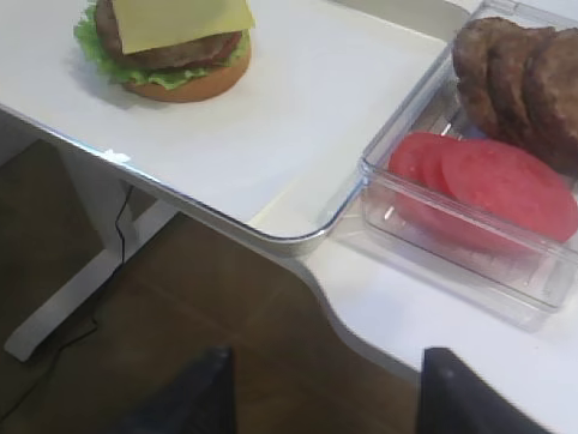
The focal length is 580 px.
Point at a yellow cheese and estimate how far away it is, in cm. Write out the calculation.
Position in the image: (150, 23)
Opposite edges: (119, 26), (252, 26)
Apparent size = 252 - 119 = 133 px
Physical size: about 8.2 cm
Depth = focal length * physical size / apparent size = 580 * 8.2 / 133 = 35.8 cm
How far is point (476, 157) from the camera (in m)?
0.332
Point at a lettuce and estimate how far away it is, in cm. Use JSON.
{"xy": [85, 32], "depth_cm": 38.4}
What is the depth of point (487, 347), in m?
0.300
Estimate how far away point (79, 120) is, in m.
0.378
